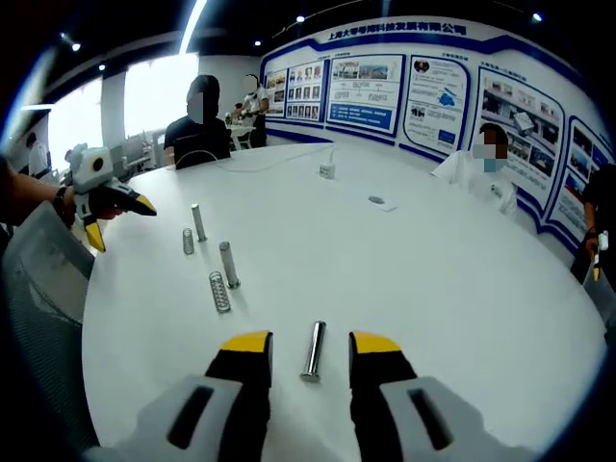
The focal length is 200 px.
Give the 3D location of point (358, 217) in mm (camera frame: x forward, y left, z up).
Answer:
(375, -90, 40)

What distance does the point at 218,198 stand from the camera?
15.80 inches

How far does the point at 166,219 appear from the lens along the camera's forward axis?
0.320 m

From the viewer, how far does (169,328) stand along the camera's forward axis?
0.510 ft

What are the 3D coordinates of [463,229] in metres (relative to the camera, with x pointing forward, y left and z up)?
(0.384, -0.363, 0.021)

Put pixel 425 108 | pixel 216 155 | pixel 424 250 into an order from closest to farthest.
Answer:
pixel 424 250 < pixel 216 155 < pixel 425 108

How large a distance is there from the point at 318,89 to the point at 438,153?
206.8 cm

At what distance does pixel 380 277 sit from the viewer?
24.6 centimetres

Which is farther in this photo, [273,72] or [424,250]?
[273,72]

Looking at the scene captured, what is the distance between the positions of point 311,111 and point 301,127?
0.392 m

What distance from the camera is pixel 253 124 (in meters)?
2.119

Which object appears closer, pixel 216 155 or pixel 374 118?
pixel 216 155

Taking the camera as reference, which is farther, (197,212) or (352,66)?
(352,66)

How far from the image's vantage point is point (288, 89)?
9.991 ft

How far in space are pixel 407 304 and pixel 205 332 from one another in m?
0.221

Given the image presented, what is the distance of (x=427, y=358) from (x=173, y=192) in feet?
1.944

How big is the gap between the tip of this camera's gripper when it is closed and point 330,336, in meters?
0.061

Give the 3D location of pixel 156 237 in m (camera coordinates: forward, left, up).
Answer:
(0.274, 0.263, 0.002)

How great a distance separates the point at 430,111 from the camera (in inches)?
58.04

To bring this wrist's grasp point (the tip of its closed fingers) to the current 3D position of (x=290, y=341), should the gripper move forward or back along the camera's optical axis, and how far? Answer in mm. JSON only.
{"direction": "forward", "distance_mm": 43}

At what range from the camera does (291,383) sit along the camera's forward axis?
13.5 centimetres

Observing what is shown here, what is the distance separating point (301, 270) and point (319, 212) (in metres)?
0.159

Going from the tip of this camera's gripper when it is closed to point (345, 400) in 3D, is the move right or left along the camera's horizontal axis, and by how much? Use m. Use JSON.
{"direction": "right", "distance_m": 0.023}

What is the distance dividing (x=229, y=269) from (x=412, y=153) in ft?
7.408

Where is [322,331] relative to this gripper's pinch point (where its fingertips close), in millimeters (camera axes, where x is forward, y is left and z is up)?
(50, -7, -25)

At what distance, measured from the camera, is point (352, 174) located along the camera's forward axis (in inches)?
23.72

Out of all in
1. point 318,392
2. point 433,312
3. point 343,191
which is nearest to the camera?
point 318,392
